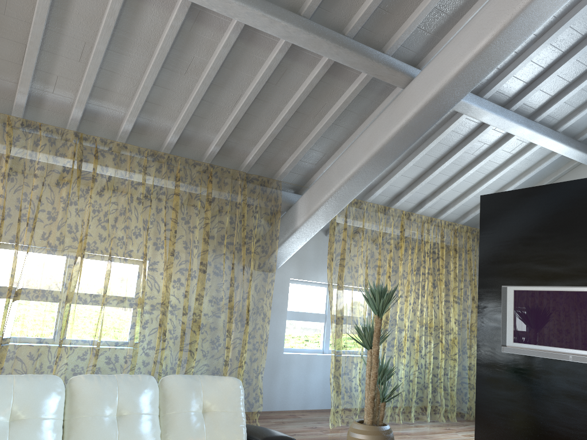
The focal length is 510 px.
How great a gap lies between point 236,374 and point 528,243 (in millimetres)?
6506

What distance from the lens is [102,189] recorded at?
10.1m

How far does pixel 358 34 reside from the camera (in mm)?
4181

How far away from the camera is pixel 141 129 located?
185 inches

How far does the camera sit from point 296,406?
20.7ft

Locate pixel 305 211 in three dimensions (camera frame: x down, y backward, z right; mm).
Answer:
(-94, -5393, 131)

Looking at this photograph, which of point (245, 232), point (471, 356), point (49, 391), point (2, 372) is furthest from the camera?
point (471, 356)

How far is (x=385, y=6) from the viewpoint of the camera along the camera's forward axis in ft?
13.1

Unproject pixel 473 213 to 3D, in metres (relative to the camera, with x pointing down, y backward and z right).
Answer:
(-0.08, -6.95, 2.46)

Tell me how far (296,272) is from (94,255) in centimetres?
509

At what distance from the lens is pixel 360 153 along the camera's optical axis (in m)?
4.76

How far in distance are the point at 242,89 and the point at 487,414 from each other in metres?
3.89

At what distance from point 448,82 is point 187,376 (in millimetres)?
2915

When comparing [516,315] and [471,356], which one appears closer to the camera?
[516,315]

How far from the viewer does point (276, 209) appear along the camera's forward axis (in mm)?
10889

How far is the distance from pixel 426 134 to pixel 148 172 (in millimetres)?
6437

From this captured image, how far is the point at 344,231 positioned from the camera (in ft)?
54.5

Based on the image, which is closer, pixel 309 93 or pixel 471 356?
pixel 309 93

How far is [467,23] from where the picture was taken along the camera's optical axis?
12.8ft

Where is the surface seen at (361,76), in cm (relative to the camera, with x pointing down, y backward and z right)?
(-128, -454, 61)

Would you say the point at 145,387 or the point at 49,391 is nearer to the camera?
the point at 49,391

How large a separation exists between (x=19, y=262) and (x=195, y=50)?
6973mm

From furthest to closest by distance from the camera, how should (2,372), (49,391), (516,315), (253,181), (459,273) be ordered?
(459,273) → (253,181) → (2,372) → (516,315) → (49,391)
